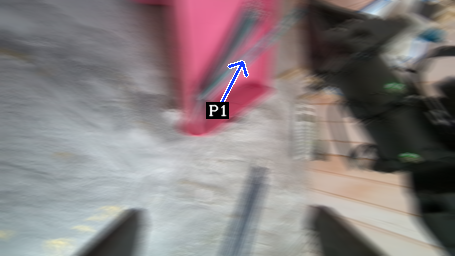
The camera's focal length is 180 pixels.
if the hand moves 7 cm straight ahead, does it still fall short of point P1 yes
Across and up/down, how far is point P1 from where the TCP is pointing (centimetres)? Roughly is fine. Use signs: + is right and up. 2, 4
